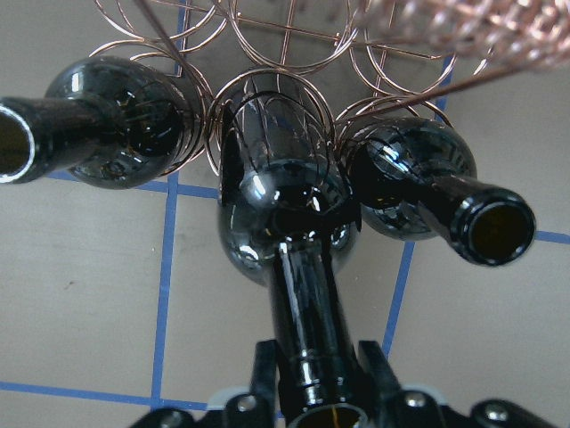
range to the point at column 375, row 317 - 43 cm
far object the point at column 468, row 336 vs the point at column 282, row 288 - The point at column 468, row 336
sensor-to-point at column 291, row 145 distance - 20 cm
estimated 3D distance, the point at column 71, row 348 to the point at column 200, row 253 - 17 cm
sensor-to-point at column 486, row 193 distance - 14 cm
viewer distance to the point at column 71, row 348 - 43 cm
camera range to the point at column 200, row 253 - 41 cm
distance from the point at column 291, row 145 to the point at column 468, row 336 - 35 cm
